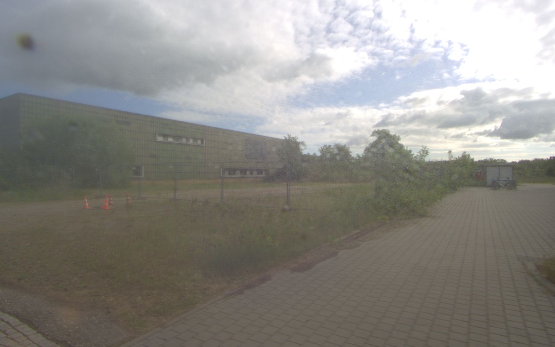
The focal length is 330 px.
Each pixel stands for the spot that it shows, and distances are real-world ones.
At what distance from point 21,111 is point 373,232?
43502 mm

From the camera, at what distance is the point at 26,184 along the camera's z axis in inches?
929

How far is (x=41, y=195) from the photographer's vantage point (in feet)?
69.5

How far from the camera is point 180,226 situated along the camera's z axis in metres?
9.36

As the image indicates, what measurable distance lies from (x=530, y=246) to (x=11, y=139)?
4849 cm

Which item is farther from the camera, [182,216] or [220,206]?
[220,206]

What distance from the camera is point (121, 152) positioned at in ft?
96.5

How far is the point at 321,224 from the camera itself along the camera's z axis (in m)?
8.69

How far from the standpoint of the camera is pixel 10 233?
8671 mm

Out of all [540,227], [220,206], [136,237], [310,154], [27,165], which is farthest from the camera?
[310,154]

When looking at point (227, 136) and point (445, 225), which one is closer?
point (445, 225)

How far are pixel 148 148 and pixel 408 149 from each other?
55650mm

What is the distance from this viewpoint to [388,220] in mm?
10451

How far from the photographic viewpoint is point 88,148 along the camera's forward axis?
1104 inches

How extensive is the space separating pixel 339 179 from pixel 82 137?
38989 millimetres

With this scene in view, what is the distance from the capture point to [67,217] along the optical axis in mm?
11190

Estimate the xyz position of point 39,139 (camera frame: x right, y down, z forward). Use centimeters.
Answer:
(-2033, -279, 2805)

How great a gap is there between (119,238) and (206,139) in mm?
55347

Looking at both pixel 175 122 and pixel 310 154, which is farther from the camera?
pixel 310 154

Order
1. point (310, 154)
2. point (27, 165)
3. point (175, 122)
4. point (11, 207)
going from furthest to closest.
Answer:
point (310, 154) > point (175, 122) > point (27, 165) > point (11, 207)

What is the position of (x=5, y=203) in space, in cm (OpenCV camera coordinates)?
(-1396, 148, 1685)

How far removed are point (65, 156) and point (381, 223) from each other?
28.8m

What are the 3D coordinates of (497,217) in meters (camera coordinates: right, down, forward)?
(7.17, 1.40, 10.78)
